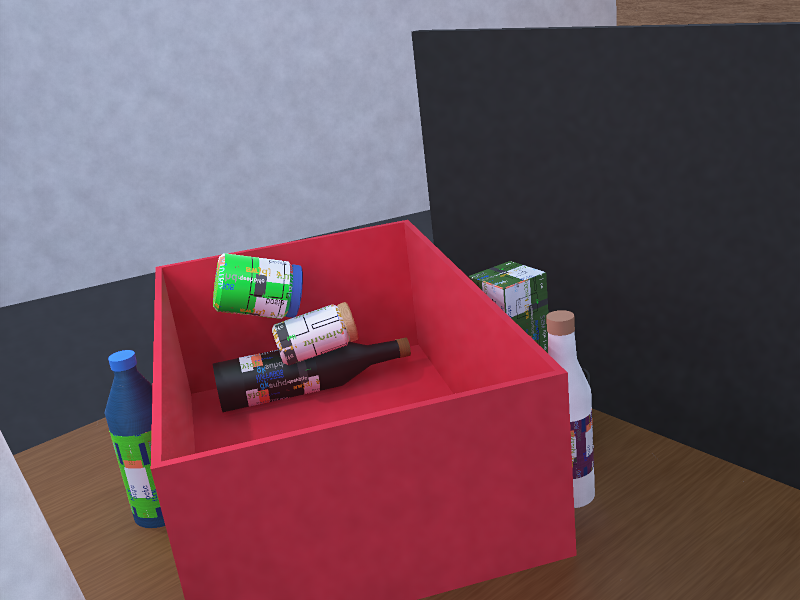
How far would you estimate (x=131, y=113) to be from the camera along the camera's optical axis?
402.6 cm

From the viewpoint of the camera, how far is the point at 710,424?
52.31 inches

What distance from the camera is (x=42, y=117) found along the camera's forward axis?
3.889 m

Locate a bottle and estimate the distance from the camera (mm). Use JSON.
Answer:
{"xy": [133, 436], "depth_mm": 1007}

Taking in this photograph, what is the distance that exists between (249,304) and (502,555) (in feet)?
1.731

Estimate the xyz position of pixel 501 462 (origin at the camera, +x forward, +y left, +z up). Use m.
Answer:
(0.853, -0.101, -0.162)

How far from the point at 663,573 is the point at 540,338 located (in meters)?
0.349

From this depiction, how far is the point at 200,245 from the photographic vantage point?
4.342m

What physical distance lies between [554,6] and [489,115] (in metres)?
3.506

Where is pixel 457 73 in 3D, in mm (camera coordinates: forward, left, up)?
(1512, -101, 399)

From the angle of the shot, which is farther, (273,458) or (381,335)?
(381,335)

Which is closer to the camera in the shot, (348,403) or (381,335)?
(348,403)

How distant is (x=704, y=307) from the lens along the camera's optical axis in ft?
4.158

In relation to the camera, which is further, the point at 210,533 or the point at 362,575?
the point at 362,575

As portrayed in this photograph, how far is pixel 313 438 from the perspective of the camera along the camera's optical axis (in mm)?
791

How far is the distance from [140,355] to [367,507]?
2.699 meters

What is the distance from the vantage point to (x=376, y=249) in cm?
137.6

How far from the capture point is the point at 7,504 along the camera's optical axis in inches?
23.70
